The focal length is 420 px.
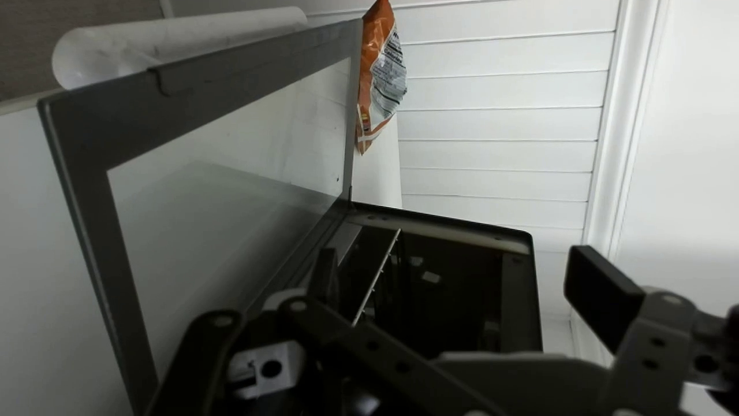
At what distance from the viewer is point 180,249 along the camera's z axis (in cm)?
18.2

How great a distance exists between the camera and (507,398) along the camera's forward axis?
0.085 metres

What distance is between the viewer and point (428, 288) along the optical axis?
0.415 metres

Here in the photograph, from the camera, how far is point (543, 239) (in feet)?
3.934

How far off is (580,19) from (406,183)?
1.909ft

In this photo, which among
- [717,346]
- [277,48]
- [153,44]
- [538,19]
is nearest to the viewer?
[717,346]

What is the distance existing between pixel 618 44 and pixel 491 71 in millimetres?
269

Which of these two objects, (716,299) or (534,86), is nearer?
(534,86)

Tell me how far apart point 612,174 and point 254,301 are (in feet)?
3.382

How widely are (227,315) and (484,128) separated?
3.490 feet

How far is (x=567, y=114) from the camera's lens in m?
1.019

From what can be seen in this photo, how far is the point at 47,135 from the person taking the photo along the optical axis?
11.4cm

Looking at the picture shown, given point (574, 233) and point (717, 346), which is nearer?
point (717, 346)

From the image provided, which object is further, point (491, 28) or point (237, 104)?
point (491, 28)

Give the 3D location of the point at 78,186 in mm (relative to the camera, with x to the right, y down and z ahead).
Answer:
(-86, -7, 125)

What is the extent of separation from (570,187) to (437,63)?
0.468 meters

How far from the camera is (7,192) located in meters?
0.156

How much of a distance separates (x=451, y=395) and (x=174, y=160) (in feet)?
0.451

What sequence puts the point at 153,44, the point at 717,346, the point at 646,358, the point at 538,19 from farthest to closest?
1. the point at 538,19
2. the point at 153,44
3. the point at 717,346
4. the point at 646,358

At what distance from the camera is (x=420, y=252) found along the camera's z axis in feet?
1.323

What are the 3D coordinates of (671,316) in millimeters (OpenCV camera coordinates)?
(77, 27, 109)

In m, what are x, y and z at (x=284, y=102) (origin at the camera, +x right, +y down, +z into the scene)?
(-0.051, -0.063, 0.244)

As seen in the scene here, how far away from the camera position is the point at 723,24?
0.854 meters
